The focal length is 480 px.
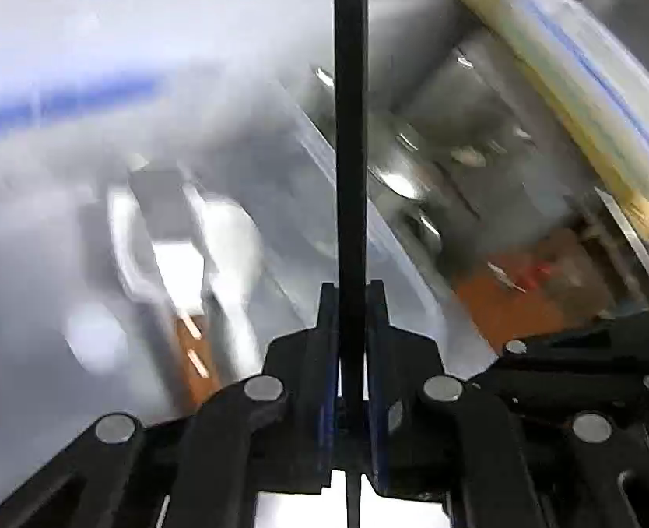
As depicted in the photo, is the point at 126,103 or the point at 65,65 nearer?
the point at 65,65

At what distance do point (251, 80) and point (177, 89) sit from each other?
0.084 meters

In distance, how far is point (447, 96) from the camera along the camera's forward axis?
59.9cm

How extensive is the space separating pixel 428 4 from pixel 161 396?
488 millimetres

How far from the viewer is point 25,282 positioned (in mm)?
336

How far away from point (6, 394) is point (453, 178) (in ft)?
1.904

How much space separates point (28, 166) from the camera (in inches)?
13.56

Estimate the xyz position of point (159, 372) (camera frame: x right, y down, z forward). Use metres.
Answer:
(-0.134, 0.092, 0.369)

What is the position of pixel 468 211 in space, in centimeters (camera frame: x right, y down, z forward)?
(19.6, -6.9, 63.3)

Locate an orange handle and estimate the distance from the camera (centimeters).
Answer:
(196,343), 37.5 centimeters

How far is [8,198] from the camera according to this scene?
354 millimetres

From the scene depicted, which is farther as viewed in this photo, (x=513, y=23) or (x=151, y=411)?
(x=513, y=23)

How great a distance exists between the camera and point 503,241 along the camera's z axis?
606 millimetres

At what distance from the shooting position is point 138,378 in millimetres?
356

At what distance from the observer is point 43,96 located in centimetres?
28.6

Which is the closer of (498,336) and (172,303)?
(172,303)

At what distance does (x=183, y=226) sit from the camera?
0.389 m

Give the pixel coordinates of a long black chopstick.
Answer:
(352, 54)

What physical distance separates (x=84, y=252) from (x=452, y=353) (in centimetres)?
42.0
